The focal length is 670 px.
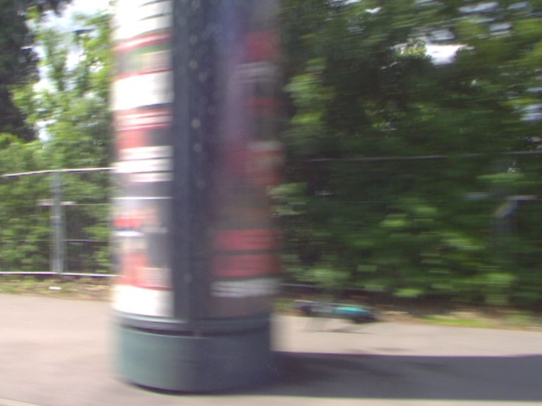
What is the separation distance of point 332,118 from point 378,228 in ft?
7.74

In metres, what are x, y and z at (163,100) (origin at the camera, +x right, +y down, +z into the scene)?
(-0.89, -0.81, 5.42)

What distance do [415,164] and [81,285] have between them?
5755 mm

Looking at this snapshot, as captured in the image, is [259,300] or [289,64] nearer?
[259,300]

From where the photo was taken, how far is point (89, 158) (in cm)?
1354

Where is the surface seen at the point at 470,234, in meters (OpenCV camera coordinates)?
(2.51, 0.39, 9.29)

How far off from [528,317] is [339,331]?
7.77ft

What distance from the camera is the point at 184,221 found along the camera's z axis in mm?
5327

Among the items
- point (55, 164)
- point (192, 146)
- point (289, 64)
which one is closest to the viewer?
point (192, 146)

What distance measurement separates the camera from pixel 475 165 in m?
9.50

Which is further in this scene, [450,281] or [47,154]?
[47,154]

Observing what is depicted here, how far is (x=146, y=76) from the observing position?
18.0ft

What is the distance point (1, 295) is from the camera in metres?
11.1

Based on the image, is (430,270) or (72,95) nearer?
(430,270)

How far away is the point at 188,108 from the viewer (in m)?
5.31

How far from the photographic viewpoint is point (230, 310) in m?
5.46

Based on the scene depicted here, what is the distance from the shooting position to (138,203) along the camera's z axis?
552 cm

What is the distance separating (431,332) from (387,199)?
205cm

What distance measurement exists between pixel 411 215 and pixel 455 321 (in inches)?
59.5

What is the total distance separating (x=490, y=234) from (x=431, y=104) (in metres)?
1.80

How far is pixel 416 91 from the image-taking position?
30.8ft

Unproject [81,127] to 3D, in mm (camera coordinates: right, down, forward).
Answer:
(-3650, -1399, 12438)

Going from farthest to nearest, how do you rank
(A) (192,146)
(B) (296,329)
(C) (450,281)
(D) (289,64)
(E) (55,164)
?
(E) (55,164) → (D) (289,64) → (C) (450,281) → (B) (296,329) → (A) (192,146)
